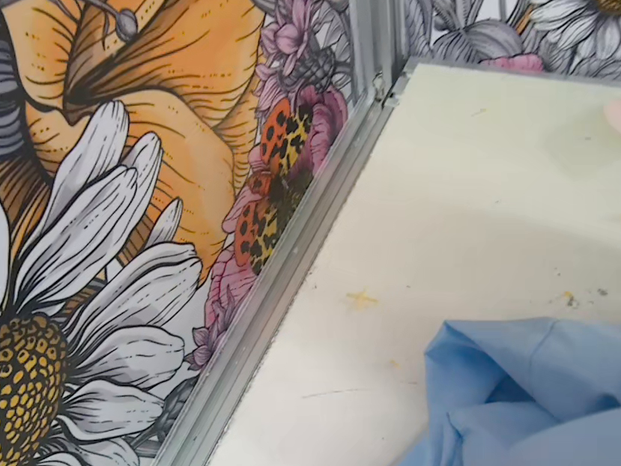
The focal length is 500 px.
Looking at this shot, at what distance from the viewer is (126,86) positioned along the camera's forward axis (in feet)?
0.897

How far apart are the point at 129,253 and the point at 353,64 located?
1.085 ft

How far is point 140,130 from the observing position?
0.951ft

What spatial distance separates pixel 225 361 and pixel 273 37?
0.827 ft

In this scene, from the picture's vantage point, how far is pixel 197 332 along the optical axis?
0.400m

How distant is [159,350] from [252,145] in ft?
0.547

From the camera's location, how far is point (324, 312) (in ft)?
1.281

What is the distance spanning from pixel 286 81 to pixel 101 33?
198mm

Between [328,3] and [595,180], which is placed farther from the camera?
[328,3]

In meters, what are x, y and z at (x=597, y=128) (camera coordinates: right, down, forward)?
(0.224, -0.076, 0.444)

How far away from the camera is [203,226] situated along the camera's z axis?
370 millimetres

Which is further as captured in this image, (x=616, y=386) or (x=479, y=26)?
(x=479, y=26)

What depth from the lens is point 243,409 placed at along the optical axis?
0.356 meters

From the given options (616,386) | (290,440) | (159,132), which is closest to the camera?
(616,386)

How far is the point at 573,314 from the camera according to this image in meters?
0.360

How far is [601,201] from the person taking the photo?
1.330 feet

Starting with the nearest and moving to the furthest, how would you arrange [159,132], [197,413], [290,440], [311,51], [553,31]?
[159,132]
[290,440]
[197,413]
[311,51]
[553,31]

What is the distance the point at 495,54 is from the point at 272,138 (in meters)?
0.244

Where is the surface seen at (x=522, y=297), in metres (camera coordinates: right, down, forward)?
(0.144, 0.043, 0.372)

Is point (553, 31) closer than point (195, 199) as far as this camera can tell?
No

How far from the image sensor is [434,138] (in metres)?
0.470

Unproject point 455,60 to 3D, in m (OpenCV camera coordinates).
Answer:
(0.141, -0.162, 0.549)

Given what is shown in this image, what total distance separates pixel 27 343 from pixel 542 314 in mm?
327
